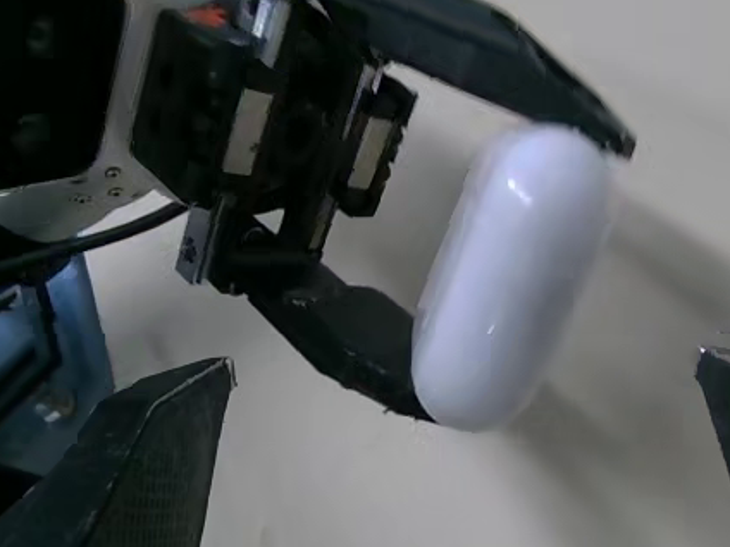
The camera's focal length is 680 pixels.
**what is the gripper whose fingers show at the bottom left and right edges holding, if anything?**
nothing, its fingers are open

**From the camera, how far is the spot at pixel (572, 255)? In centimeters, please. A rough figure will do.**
Approximately 9 cm.

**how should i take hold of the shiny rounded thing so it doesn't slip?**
grip it gently but firmly on opposite sides, since its surface looks smooth and could slide.

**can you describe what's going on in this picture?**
a robot gripper with black fingers is reaching in from the left and holding a smooth, glossy white object with rounded ends. the tips of another pair of dark fingers show at the lower left and right edges. behind them is a plain pale surface, with something blue at the lower left.

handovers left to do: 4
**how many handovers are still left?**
4 handovers

